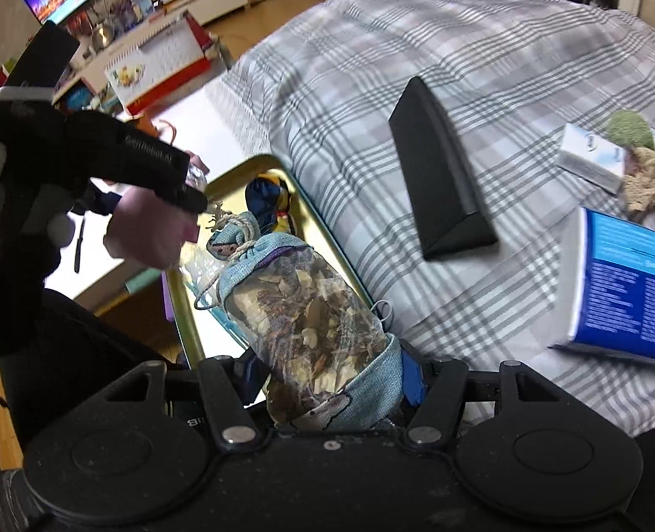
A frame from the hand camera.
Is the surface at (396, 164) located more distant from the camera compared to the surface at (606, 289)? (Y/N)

Y

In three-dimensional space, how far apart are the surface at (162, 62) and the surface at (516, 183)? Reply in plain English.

~78.1 centimetres

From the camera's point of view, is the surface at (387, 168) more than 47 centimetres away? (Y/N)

N

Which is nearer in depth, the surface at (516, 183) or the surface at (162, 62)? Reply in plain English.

That's the surface at (516, 183).

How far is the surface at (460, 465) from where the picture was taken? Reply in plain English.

4.4 centimetres, roughly.

